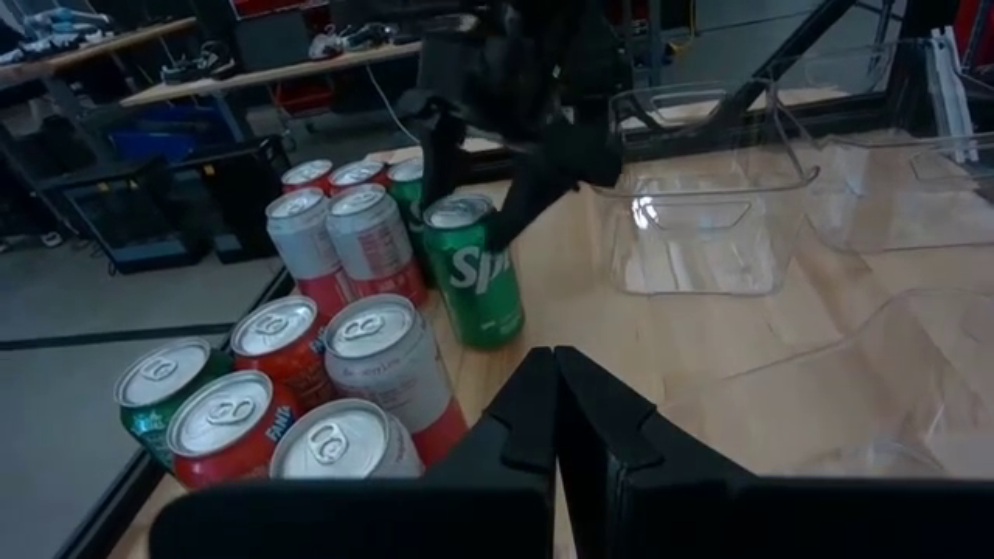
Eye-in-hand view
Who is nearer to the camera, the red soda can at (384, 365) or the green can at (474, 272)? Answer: The red soda can
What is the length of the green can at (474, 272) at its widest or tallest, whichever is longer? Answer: 13.2 centimetres
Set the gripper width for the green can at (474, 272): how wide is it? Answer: 5.9 centimetres
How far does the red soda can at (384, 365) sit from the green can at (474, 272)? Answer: 13.2 centimetres
